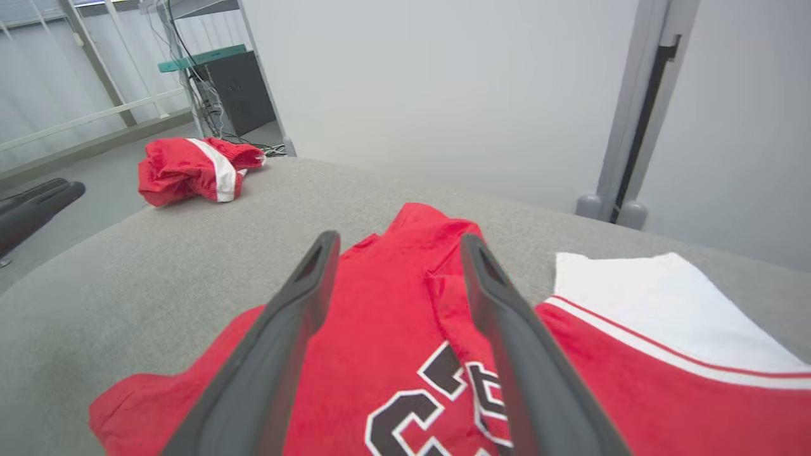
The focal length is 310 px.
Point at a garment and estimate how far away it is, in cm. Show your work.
Pixel: (190, 166)
Opposite edges: (201, 140), (201, 194)
Size in pixels = 194 − 140 = 54 px
Actual size ≈ 7.7 cm
Distance from the camera = focal length × actual size ÷ size in pixels = 310 × 7.7 ÷ 54 = 44.2 cm
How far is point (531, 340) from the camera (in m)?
0.067
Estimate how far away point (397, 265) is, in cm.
25.9
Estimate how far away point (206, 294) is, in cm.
28.5
